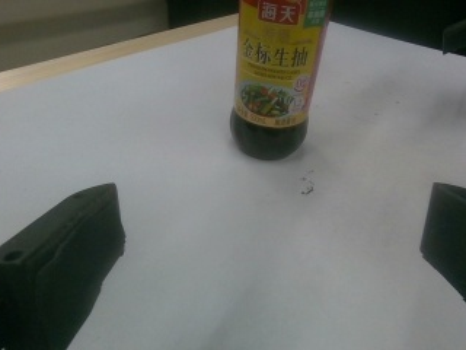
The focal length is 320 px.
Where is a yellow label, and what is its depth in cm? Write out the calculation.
Pixel: (280, 78)
Edge pixels: (238, 61), (318, 65)
Span in pixels = sqrt((318 - 238)**2 + (65 - 61)**2) = 80 px
True span ~ 5.5 cm
Depth = focal length * true span / span in pixels = 320 * 5.5 / 80 = 22.0 cm
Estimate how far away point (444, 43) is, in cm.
31.2
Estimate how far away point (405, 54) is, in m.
0.491
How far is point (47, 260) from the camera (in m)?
0.062
